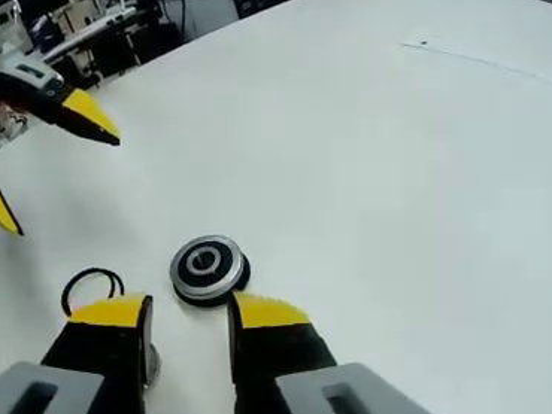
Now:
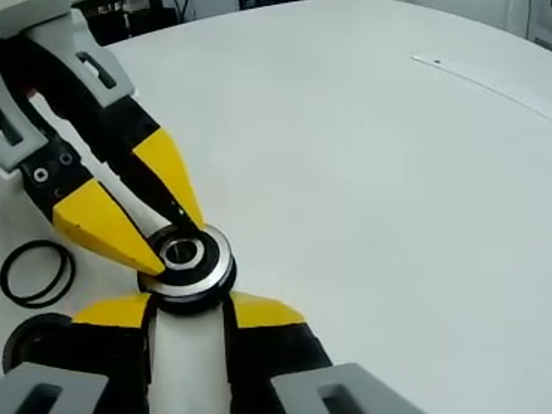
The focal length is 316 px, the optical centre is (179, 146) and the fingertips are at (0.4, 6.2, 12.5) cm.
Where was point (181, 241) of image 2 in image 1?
[202, 252]
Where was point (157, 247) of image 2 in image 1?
[184, 258]
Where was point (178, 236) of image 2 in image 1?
[200, 247]
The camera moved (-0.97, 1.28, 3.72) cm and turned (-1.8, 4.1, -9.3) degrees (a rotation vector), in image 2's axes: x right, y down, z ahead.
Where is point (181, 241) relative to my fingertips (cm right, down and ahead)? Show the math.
Same point in image 1: (202, 252)
Lens distortion: small
Corrected for the turn = (202, 252) rotated by (1.8, -4.1, 9.3) degrees = (163, 242)
Parallax in x = 163 - 181 = -18 px
Pixels from centre = 163 - 179 = -16 px
Depth = (focal length * move right - pixels from centre * move ahead) / parallax = (316 * (-0.97) - (-16) * 3.72) / (-18) = (-306.52 - (-59.52)) / (-18) = -247 / (-18) = 13.7 cm
Right of the camera: about 0.1 cm
Down from the camera: about 4.3 cm
From the fingertips = (right, down, depth) - fingertips = (0.1, 4.3, 13.7) - (0.4, 6.2, 12.5) = (-0.3, -1.9, 1.2) cm
Between the fingers? no
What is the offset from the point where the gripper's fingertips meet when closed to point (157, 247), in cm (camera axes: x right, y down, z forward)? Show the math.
Same point in image 1: (184, 258)
Lens distortion: small
Corrected for the turn = (184, 258) rotated by (1.8, -4.1, 9.3) degrees = (144, 245)
Parallax in x = 144 - 157 = -13 px
Pixels from centre = 144 - 179 = -35 px
Depth = (focal length * move right - pixels from centre * move ahead) / parallax = (316 * (-0.97) - (-35) * 3.72) / (-13) = (-306.52 - (-130.2)) / (-13) = -176.32 / (-13) = 13.6 cm
Right of the camera: about -1.0 cm
Down from the camera: about 4.5 cm
From the fingertips = (right, down, depth) - fingertips = (-1.0, 4.5, 13.6) - (0.4, 6.2, 12.5) = (-1.4, -1.7, 1.1) cm
Between the fingers? maybe
